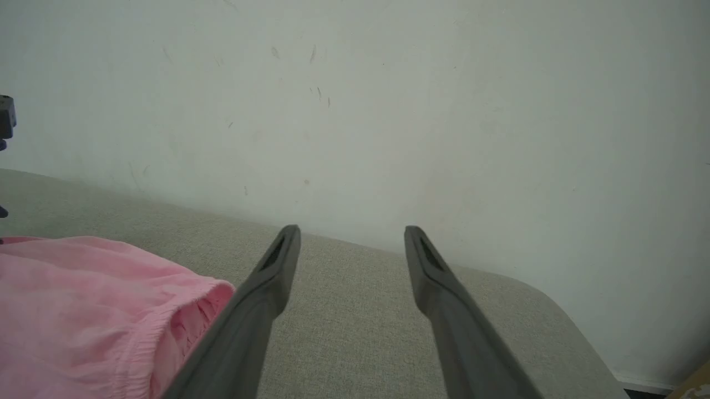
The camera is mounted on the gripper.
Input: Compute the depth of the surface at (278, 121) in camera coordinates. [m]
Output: The surface at (278, 121) sits about 0.486 meters away.
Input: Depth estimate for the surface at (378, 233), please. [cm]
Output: About 54.9 centimeters.
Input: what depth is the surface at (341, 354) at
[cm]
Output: Its depth is about 23.5 centimeters.
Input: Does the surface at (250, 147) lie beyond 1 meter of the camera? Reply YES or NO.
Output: NO
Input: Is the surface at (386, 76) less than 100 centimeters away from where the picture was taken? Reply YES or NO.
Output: YES
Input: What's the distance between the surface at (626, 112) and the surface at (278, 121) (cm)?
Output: Approximately 55.5 centimeters.
